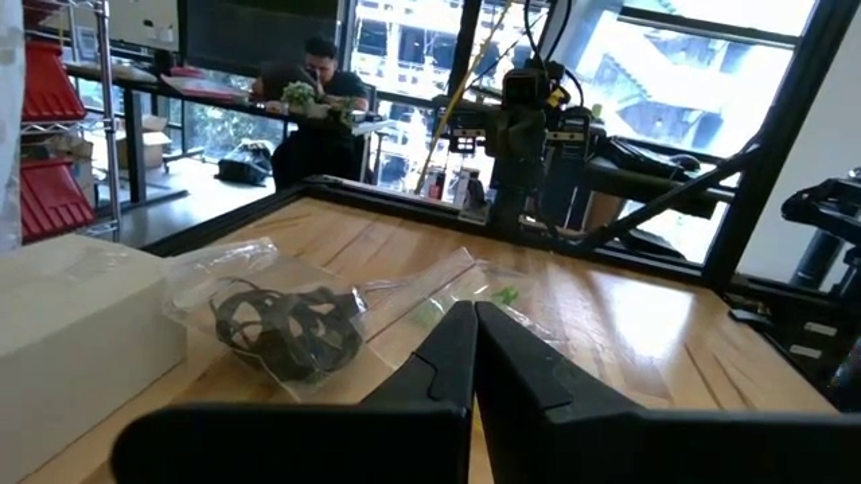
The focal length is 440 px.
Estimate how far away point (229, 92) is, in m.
2.579
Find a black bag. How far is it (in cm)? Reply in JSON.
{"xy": [246, 163], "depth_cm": 370.1}
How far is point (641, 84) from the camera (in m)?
2.680
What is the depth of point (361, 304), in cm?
38.3
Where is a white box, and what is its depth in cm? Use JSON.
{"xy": [90, 343], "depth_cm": 25.1}
